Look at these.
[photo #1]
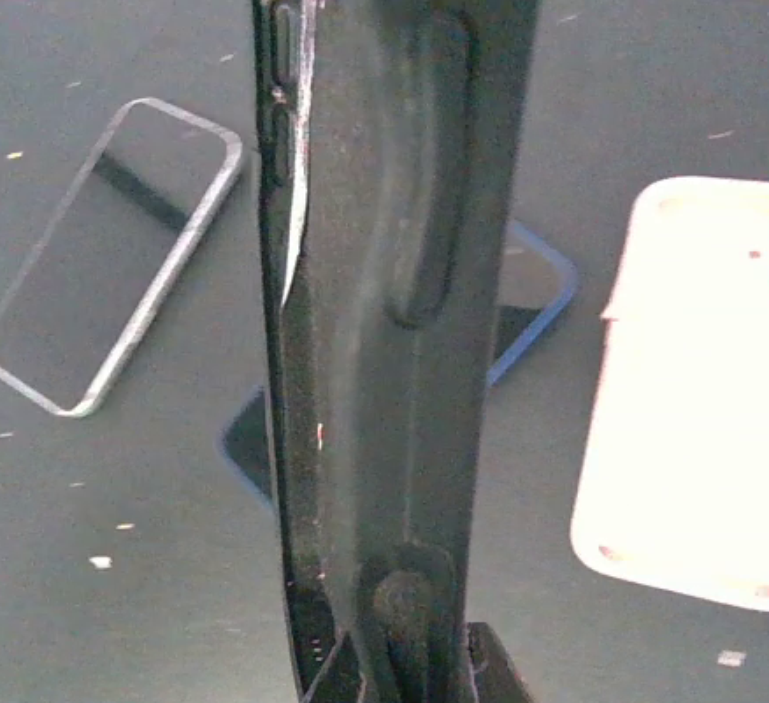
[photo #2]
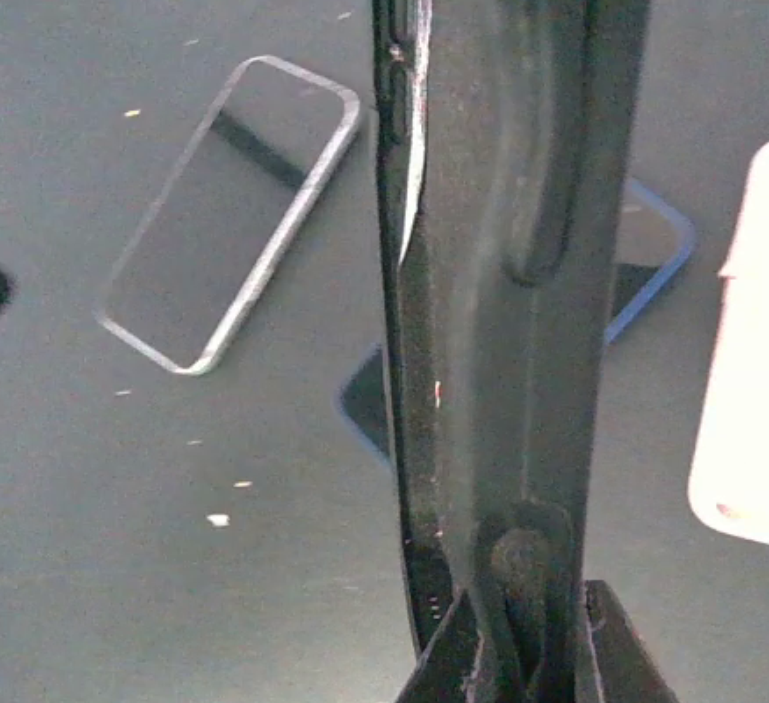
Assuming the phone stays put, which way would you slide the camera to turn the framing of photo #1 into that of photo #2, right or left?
left
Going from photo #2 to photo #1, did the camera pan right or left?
right
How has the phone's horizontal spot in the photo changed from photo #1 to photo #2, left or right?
right
